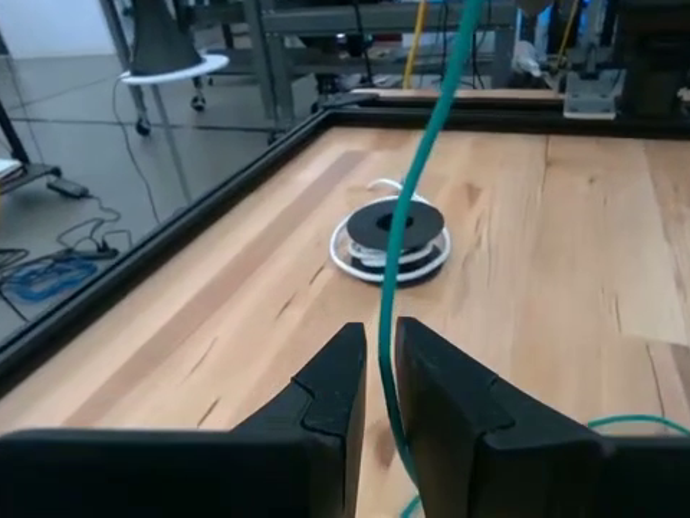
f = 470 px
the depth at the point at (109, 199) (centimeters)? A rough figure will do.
~233cm
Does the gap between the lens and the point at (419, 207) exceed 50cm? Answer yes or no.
no
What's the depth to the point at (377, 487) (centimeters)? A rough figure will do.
~20cm
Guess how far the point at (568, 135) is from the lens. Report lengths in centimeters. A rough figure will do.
~51cm
